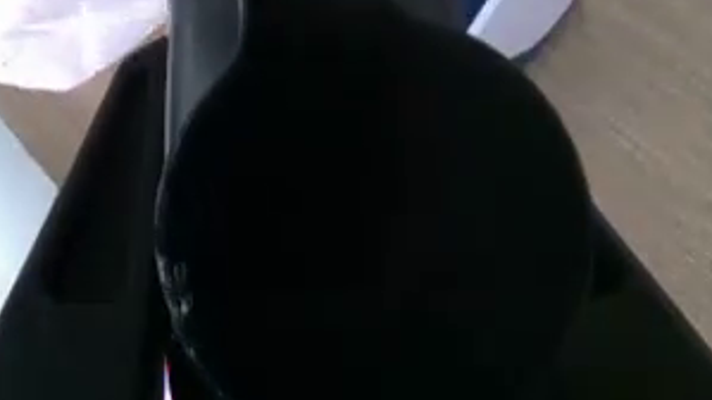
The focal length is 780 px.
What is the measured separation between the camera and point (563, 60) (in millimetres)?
294

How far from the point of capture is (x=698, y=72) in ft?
0.906

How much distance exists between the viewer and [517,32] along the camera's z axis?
0.938ft

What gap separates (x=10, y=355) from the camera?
0.247ft

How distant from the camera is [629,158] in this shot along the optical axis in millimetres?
284

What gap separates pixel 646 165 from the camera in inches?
11.11

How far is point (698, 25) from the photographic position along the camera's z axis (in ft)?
0.908

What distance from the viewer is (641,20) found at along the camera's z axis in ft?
0.932
